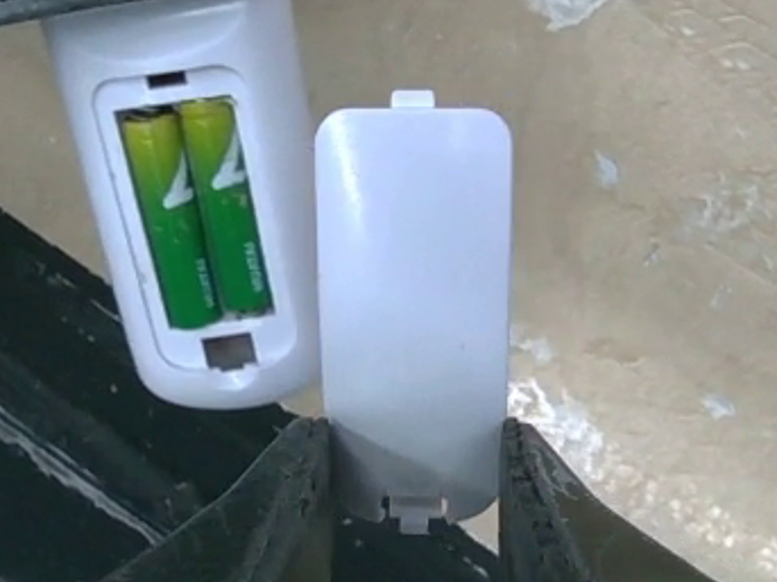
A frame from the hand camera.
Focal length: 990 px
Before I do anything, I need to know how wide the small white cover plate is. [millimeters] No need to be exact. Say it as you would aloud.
Twenty-seven millimetres

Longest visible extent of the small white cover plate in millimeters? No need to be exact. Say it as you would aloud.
Sixty-five millimetres

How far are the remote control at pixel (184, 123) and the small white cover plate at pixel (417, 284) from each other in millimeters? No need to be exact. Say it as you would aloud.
Sixty-four millimetres

